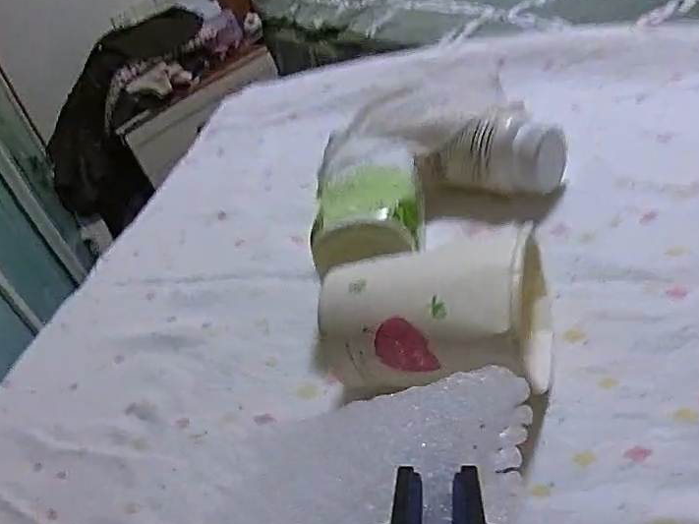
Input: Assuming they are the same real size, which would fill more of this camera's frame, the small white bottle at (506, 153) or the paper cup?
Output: the paper cup
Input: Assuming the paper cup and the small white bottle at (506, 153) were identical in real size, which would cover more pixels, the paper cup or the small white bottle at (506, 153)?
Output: the paper cup
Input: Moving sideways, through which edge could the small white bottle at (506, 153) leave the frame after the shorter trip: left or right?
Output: right
